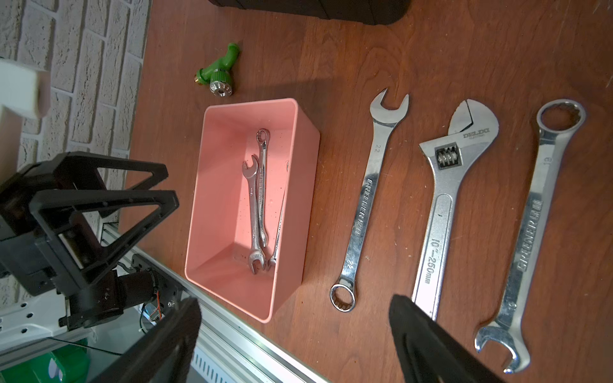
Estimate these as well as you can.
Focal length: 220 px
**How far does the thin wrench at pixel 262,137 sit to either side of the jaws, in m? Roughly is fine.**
left by 0.06

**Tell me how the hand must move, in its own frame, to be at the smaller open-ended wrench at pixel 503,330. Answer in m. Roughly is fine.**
right by 0.18, down by 0.11, forward by 0.06

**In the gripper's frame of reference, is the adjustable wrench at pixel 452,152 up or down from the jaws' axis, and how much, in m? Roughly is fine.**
up by 0.02

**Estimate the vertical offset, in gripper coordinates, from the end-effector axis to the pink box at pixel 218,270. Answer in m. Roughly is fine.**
down by 0.16

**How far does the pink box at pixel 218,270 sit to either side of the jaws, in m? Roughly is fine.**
left by 0.12

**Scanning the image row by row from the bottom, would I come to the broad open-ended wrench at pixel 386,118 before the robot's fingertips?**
Nope.

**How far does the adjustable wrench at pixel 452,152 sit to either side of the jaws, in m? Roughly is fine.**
right by 0.15

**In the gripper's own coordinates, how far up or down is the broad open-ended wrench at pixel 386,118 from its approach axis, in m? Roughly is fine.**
up by 0.04

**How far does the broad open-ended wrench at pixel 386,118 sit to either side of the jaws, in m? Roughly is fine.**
right by 0.10

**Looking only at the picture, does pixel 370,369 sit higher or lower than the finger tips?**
Lower.

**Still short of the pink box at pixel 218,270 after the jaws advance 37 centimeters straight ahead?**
Nope.

